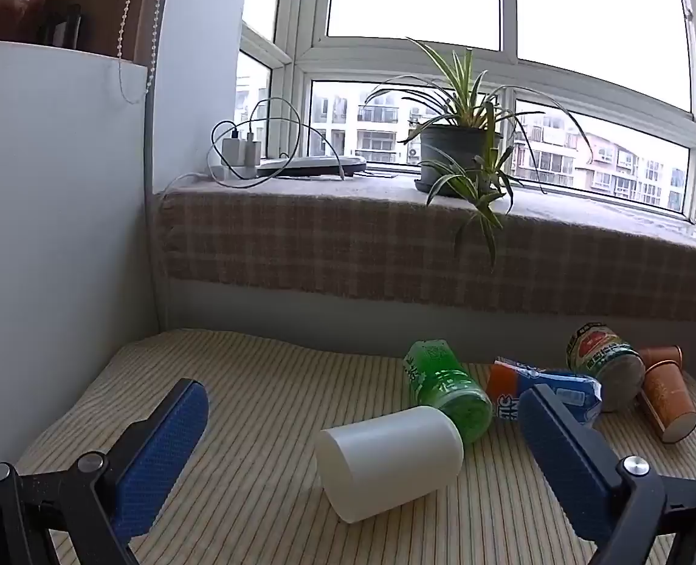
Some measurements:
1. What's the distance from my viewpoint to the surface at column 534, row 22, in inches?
About 36.7 in.
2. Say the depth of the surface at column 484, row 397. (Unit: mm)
About 301 mm.
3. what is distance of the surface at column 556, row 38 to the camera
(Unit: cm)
About 94.0 cm.
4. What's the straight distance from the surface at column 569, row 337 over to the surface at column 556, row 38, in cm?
About 110.6 cm.
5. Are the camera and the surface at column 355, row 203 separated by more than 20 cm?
Yes.
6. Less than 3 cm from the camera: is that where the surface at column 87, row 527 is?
No.
